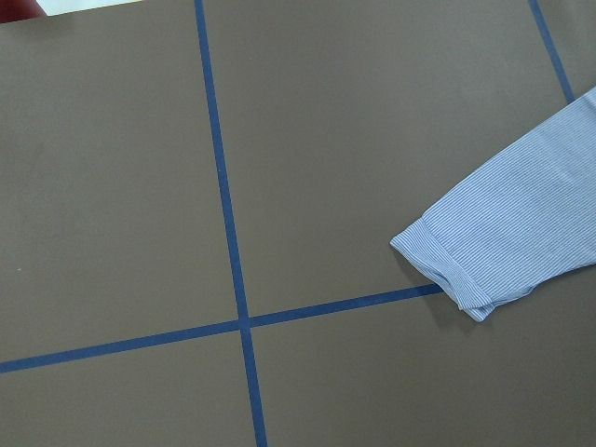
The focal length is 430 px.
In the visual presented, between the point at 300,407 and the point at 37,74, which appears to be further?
the point at 37,74

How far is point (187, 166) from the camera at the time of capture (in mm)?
466

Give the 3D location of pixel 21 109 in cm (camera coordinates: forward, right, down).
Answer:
(48.2, -30.9, -13.0)

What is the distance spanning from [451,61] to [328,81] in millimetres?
144

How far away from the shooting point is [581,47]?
503 millimetres

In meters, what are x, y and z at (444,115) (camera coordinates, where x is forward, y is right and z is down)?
(0.481, 0.162, -0.123)

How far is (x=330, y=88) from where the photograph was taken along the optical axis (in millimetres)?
489

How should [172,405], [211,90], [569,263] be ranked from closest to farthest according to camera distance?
[172,405] < [569,263] < [211,90]

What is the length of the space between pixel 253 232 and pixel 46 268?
0.699ft

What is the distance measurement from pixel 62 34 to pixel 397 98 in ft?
1.30

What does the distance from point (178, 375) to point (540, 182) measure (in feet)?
1.37

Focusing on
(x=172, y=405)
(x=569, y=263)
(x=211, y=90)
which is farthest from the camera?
(x=211, y=90)

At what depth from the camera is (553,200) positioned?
0.46m

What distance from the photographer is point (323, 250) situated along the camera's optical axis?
0.44 m

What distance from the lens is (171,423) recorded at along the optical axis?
40.4 centimetres

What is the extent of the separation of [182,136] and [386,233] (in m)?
0.24

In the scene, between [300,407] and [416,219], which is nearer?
[300,407]

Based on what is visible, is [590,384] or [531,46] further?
[531,46]

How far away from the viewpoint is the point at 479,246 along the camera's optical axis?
443mm

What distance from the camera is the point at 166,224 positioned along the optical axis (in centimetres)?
45.0

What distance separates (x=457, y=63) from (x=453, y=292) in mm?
265

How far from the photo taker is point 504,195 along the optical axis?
457mm

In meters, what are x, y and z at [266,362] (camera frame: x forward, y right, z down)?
(0.417, -0.030, 0.132)
